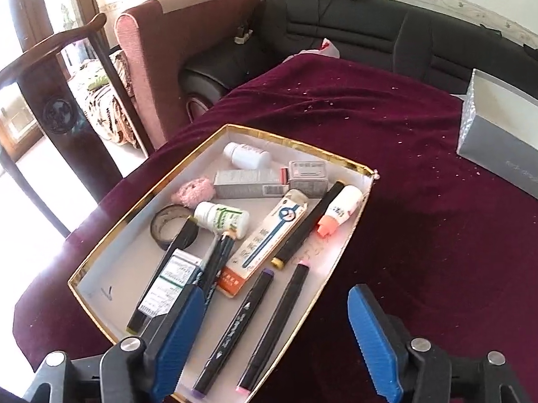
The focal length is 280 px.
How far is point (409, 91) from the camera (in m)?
0.522
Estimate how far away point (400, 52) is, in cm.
108.5
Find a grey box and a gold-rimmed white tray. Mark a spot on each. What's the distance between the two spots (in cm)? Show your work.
Grey box: at (307, 175), depth ≈ 32.5 cm
Gold-rimmed white tray: at (112, 278), depth ≈ 28.6 cm
Difference across the image ≈ 26.2 cm
Depth difference = 32.5 - 28.6 = 3.9 cm
Distance = √(difference across the image² + depth difference²) = √(26.2² + 3.9²) = 26.5 cm
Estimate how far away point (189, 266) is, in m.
0.259
